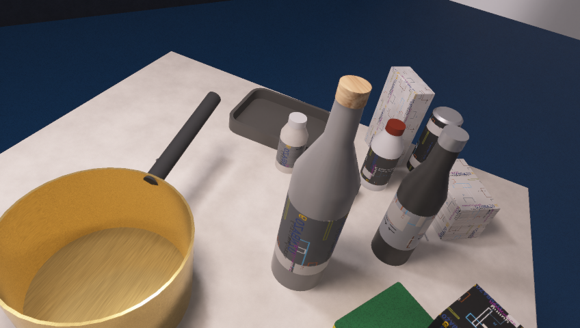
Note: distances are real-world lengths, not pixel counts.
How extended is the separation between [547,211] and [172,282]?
88.22 inches

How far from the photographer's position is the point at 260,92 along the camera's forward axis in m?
0.840

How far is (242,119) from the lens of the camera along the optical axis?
0.784 metres

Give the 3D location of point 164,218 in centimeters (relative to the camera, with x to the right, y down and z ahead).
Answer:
(-16.7, 7.3, 52.7)

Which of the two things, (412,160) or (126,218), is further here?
(412,160)

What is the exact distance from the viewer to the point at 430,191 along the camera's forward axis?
490 mm

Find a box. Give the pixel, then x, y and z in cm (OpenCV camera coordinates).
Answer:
(401,104), at (19.1, -10.1, 67.4)

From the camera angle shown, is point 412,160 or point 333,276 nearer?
point 333,276

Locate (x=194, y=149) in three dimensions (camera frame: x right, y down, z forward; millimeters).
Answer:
(-170, -25, 702)

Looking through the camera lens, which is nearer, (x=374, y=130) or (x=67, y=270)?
(x=67, y=270)

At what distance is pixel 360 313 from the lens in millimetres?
483

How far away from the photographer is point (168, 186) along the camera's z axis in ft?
1.575

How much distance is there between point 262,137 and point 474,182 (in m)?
0.372

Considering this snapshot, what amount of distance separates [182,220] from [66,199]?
0.142 metres

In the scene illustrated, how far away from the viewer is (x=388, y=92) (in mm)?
709

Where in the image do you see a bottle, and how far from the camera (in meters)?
(418, 199), 0.498 meters

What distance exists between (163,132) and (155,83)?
16.6 centimetres

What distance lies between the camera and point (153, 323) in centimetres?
40.8

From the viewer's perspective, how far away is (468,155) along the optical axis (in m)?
2.333
